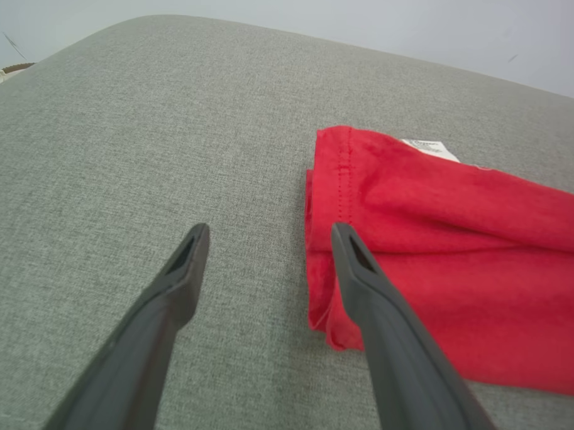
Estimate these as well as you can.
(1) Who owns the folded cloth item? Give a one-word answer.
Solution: Unknown
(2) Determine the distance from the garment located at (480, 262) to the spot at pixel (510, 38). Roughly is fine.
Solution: 57 cm
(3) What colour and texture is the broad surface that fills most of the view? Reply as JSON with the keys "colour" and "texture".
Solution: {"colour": "grey", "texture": "woven fabric"}
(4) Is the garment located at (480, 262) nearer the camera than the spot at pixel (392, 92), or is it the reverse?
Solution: the garment located at (480, 262)
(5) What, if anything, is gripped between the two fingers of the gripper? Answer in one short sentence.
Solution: Nothing is gripped between the two fingers, which are apart.
